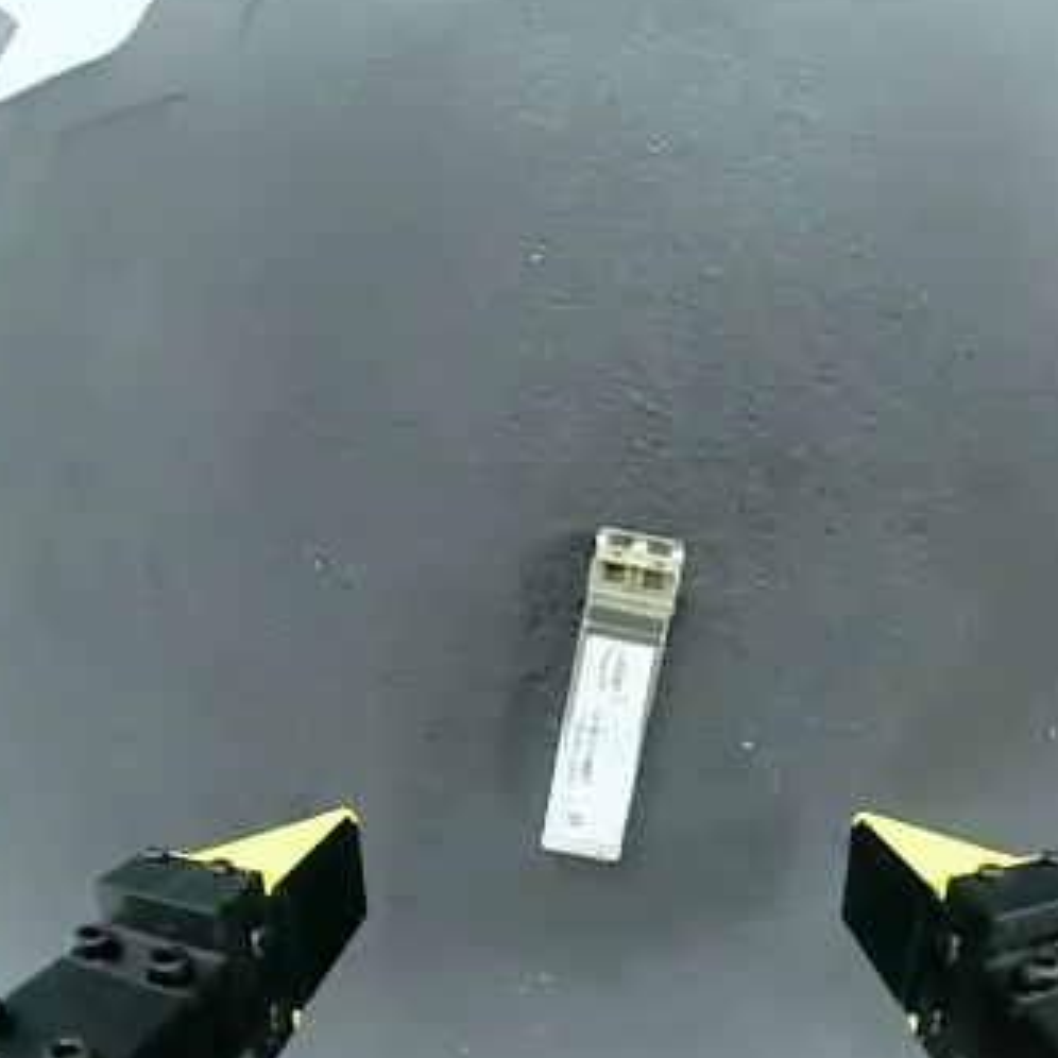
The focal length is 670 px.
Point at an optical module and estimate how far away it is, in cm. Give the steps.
Pixel: (613, 699)
Edges: (569, 688), (651, 702)
Size in pixels = √((651 - 569)² + (702 - 688)²) = 83 px
True size ≈ 1.3 cm
Depth = focal length × true size / size in pixels = 670 × 1.3 / 83 = 10.5 cm
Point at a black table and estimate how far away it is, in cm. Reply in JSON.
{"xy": [823, 278], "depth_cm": 10.8}
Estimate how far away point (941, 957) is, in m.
0.068
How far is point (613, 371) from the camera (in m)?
0.110
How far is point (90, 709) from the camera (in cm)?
11.4
